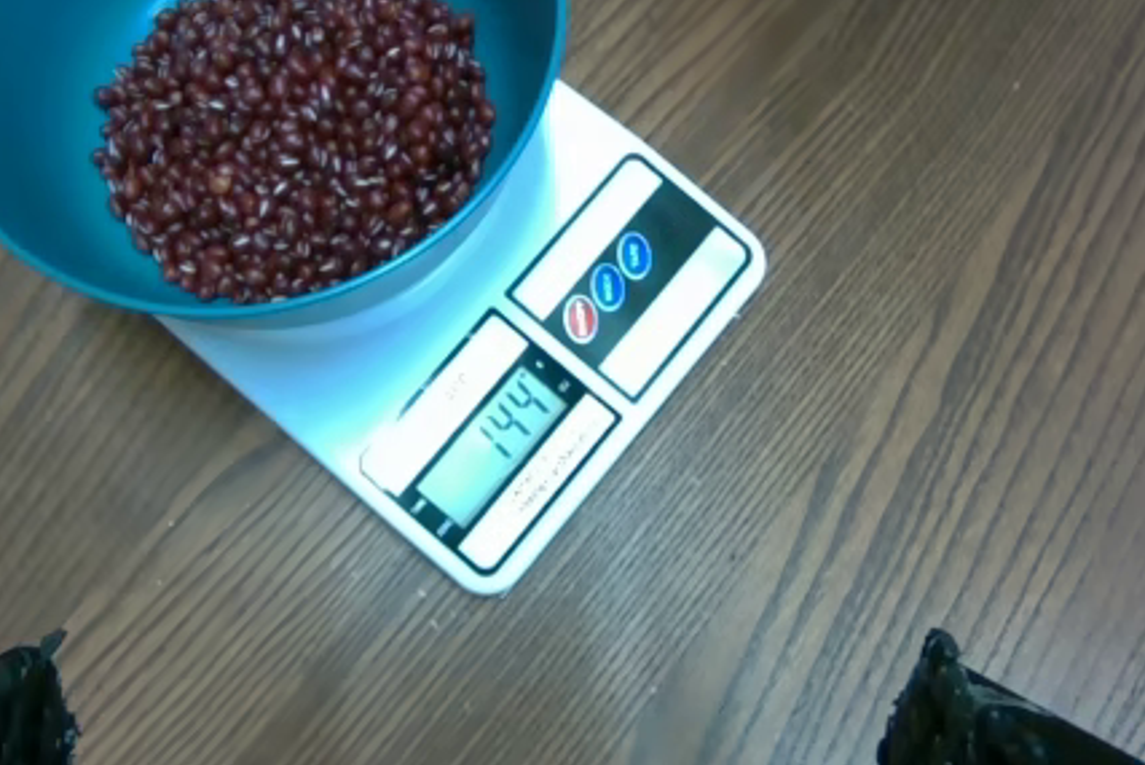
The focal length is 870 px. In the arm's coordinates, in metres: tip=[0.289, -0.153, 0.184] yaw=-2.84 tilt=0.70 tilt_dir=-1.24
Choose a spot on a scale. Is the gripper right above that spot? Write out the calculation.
Scale: pixel (677, 310)
Spot straight below the gripper: (505, 642)
Offset right in the picture ≈ 0.056 m
Offset up in the picture ≈ 0.107 m
Picture right, in the arm's axes = (cos(yaw), sin(yaw)) = (cos(-2.84), sin(-2.84)) = (-0.955, -0.297)
Picture up, in the arm's axes = (-sin(yaw), cos(yaw)) = (0.297, -0.955)
Move = offset right × picture right + offset up × picture up = 0.056 × (-0.955, -0.297) + 0.107 × (0.297, -0.955) = (-0.022, -0.119) m
New position = tip + move = (0.289, -0.153) + (-0.022, -0.119) = (0.267, -0.272) m
Distance to move = √((-0.022)² + (-0.119)²) = 0.121 m
Lined up (within 0.02 m)? 0.121 ≥ 0.02, so no
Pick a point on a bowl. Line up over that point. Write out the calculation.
Bowl: pixel (9, 41)
Spot straight below the gripper: (505, 642)
Offset right in the picture ≈ -0.142 m
Offset up in the picture ≈ 0.166 m
Picture right, in the arm's axes = (cos(yaw), sin(yaw)) = (cos(-2.84), sin(-2.84)) = (-0.955, -0.297)
Picture up, in the arm's axes = (-sin(yaw), cos(yaw)) = (0.297, -0.955)
Move = offset right × picture right + offset up × picture up = -0.142 × (-0.955, -0.297) + 0.166 × (0.297, -0.955) = (0.185, -0.116) m
New position = tip + move = (0.289, -0.153) + (0.185, -0.116) = (0.474, -0.269) m
Distance to move = √(0.185² + (-0.116)²) = 0.218 m
Already lined up (within 0.02 m)? 0.218 ≥ 0.02, so no
